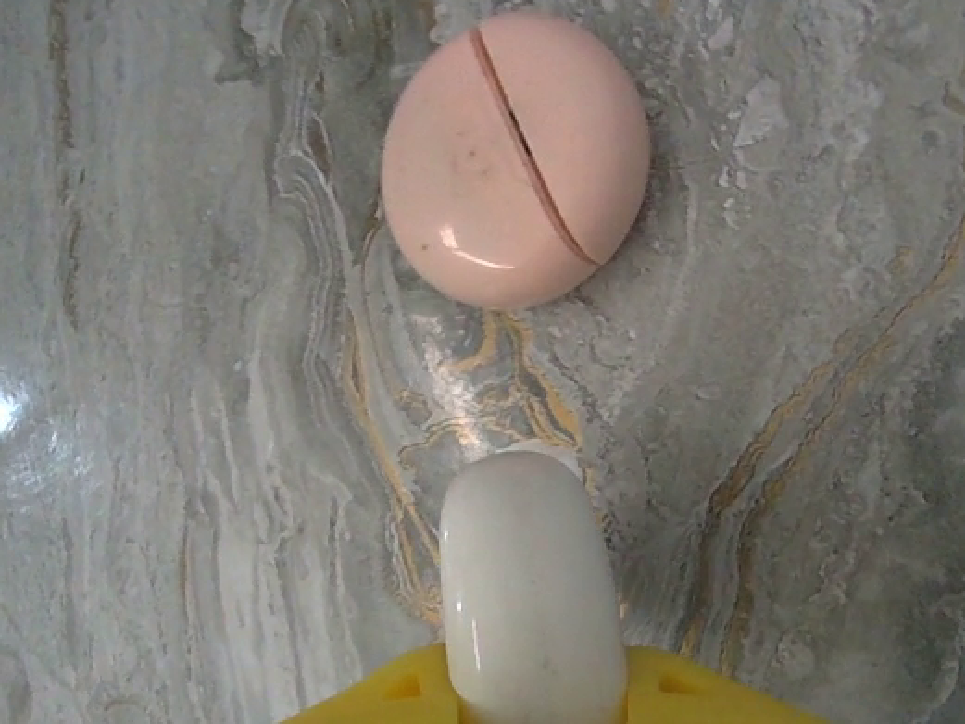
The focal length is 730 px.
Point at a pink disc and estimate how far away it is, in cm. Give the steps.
Pixel: (517, 158)
Endpoints: (412, 265), (617, 60)
Apparent size = √((617 - 412)² + (265 - 60)²) = 290 px
True size ≈ 4.9 cm
Distance from the camera = focal length · true size / apparent size = 730 · 4.9 / 290 = 12.3 cm
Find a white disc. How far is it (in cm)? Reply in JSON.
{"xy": [530, 586], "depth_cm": 7.7}
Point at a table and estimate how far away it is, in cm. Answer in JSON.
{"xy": [904, 454], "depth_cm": 10.9}
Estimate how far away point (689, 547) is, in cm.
12.6
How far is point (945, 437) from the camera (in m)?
0.107
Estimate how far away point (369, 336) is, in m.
0.160
